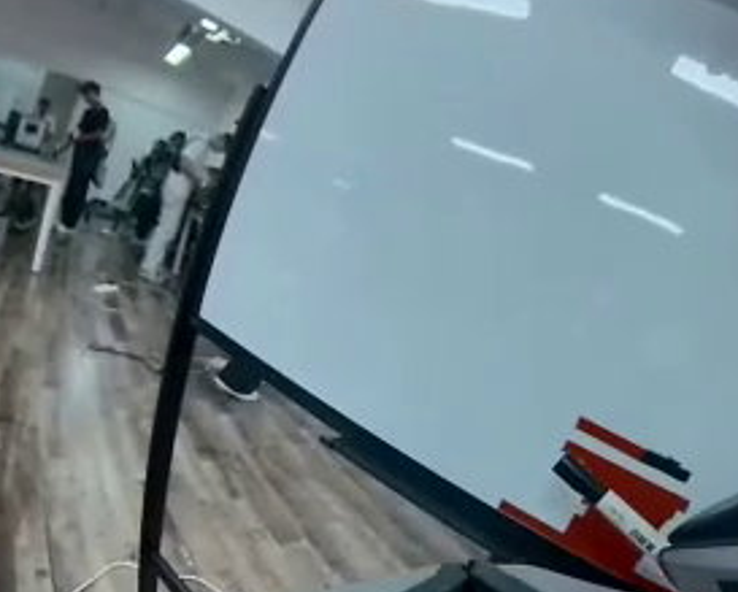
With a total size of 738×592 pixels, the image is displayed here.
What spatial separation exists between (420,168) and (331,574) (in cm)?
129.2

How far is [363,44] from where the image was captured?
44.7 centimetres

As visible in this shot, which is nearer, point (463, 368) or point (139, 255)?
point (463, 368)

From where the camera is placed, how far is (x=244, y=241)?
1.676ft

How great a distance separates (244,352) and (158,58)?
5.00 m

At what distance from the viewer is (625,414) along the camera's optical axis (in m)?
0.25

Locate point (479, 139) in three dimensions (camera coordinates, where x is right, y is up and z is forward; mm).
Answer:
(93, 141, 348)

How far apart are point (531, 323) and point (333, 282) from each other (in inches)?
8.01

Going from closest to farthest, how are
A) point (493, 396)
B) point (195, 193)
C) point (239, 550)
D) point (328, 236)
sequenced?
point (493, 396), point (328, 236), point (239, 550), point (195, 193)

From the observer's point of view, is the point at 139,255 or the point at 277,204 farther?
the point at 139,255

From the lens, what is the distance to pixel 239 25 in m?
2.71

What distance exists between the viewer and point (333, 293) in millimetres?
418

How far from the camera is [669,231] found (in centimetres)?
24.9

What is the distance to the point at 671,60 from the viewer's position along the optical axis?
25.9 cm

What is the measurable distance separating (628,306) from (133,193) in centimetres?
488.6

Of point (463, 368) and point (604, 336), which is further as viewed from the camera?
point (463, 368)

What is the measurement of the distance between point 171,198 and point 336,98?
12.260 ft

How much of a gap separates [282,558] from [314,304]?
44.85 inches

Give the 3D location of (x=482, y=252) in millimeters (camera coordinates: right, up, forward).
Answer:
(93, 38, 332)

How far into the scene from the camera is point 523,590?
7.3cm

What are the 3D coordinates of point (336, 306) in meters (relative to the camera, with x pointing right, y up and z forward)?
(-0.033, -0.010, 0.414)

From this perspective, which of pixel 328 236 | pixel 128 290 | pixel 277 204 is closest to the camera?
pixel 328 236

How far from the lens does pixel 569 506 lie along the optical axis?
261 millimetres
